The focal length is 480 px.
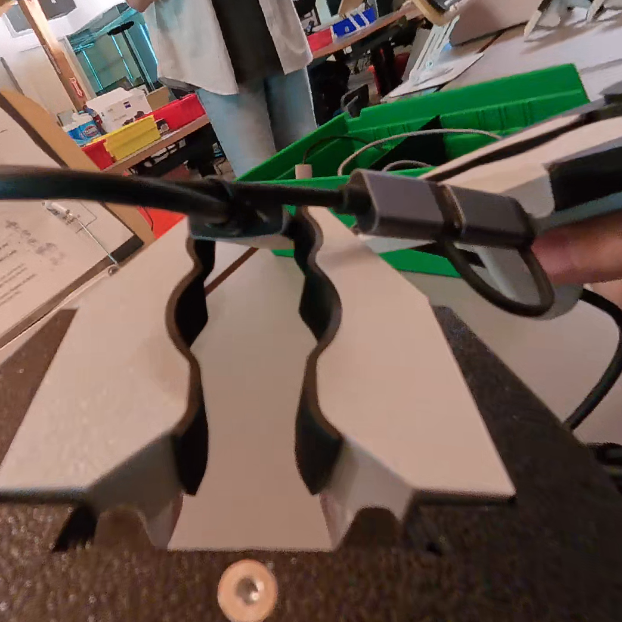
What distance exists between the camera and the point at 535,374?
0.986ft

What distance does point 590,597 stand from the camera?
0.201ft

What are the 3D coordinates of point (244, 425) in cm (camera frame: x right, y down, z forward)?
(-5.0, 7.9, 34.5)

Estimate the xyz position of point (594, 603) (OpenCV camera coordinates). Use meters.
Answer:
(0.030, 0.032, 0.061)

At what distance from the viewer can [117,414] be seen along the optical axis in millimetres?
72

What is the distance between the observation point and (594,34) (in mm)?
952

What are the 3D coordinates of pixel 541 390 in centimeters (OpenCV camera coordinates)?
(12.3, 4.2, 29.0)

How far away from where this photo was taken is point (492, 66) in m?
1.053

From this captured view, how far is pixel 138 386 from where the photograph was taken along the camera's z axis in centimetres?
7.7

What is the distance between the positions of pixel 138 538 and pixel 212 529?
245 millimetres

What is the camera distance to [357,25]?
11.518 ft

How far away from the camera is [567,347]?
309mm

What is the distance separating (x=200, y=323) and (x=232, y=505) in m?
0.213

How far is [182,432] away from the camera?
2.81 inches
